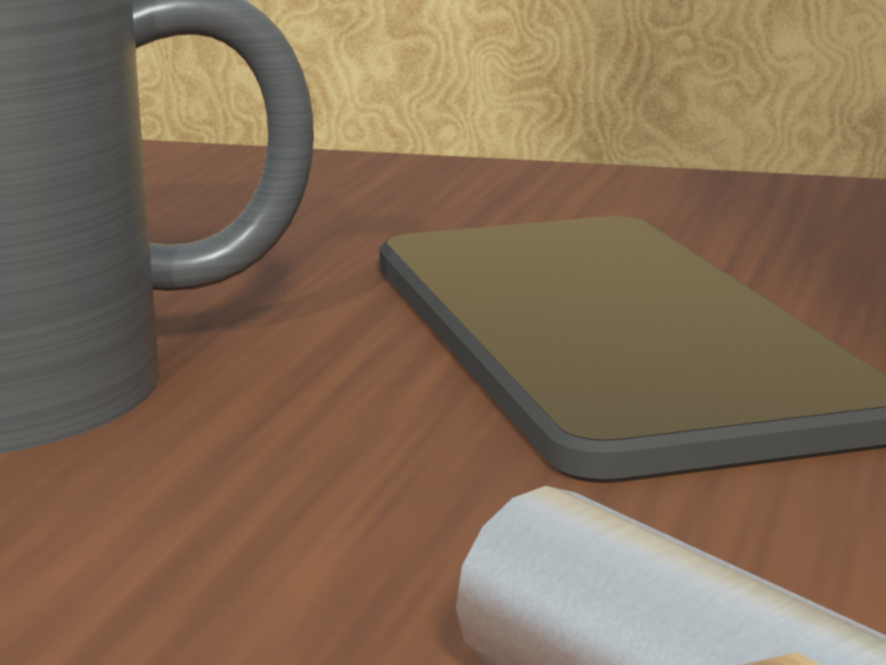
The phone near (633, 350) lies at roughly 0.350 m from the camera.
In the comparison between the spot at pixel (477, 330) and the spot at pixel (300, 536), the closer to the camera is the spot at pixel (300, 536).
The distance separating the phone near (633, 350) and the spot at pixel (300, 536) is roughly 0.094 m.
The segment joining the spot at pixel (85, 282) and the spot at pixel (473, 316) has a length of 0.088 m.
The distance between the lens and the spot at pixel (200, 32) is 0.349 m.
